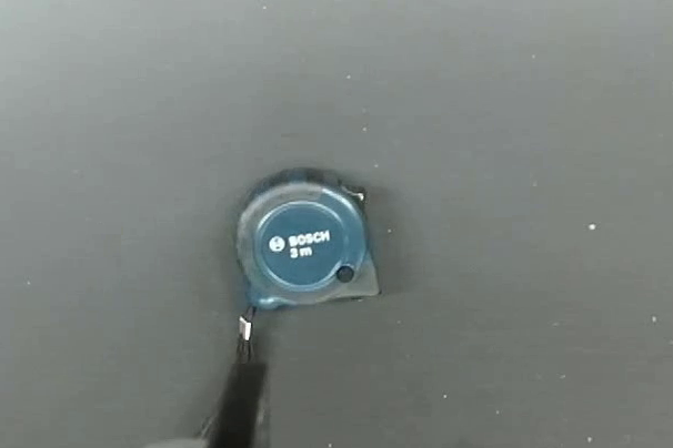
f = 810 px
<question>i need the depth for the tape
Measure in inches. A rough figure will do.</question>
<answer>Looks like 14 inches.</answer>
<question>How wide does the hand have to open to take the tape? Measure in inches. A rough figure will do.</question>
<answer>I'd estimate 2 inches.</answer>
